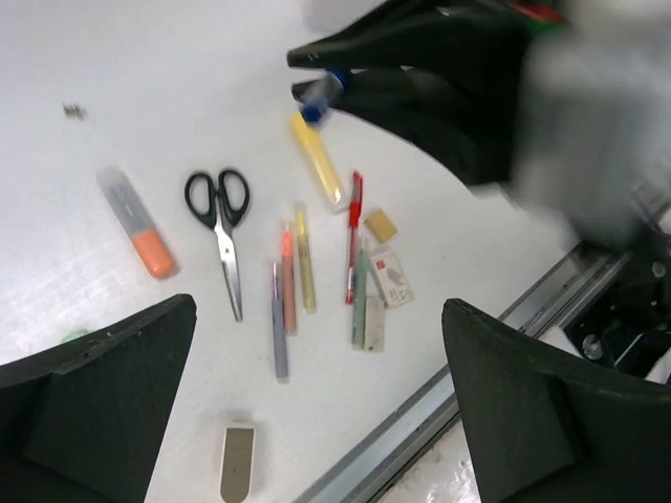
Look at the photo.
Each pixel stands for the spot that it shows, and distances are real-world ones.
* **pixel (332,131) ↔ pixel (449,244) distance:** 0.188 metres.
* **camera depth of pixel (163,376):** 0.123 metres.
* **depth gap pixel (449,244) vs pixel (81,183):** 0.082 metres.
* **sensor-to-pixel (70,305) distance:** 0.370 metres.
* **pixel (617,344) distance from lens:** 0.494 metres.
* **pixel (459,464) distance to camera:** 0.426 metres.
